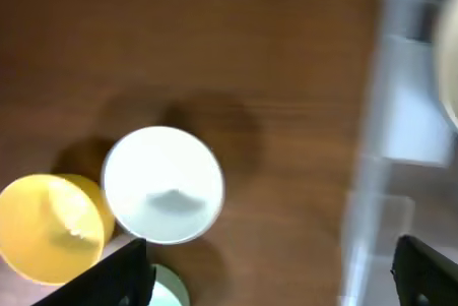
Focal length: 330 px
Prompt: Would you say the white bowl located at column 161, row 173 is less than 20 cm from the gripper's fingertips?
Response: no

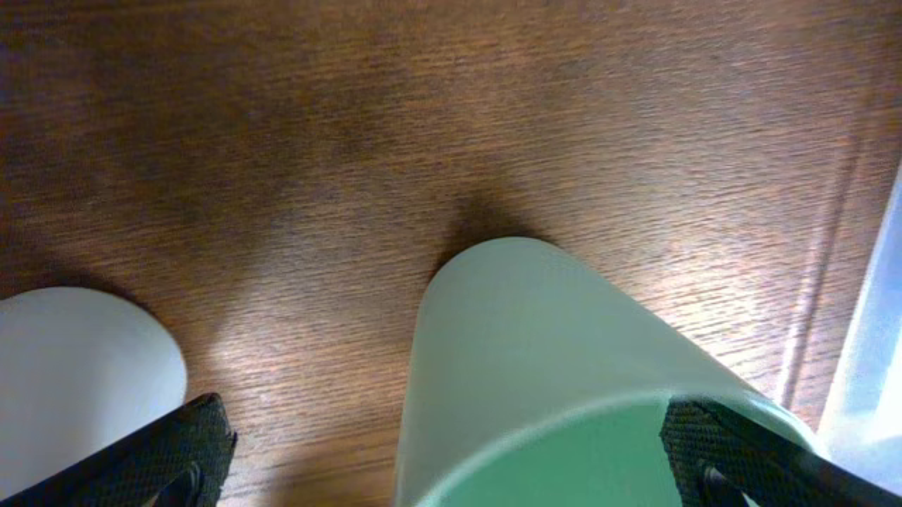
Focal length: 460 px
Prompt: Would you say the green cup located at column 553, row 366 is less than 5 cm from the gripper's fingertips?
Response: yes

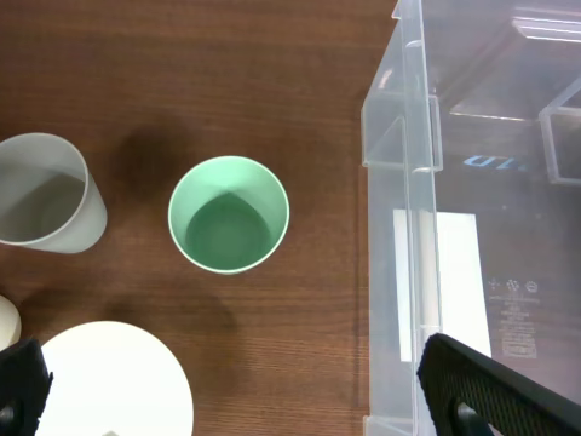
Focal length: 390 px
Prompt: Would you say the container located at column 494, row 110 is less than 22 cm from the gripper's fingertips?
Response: no

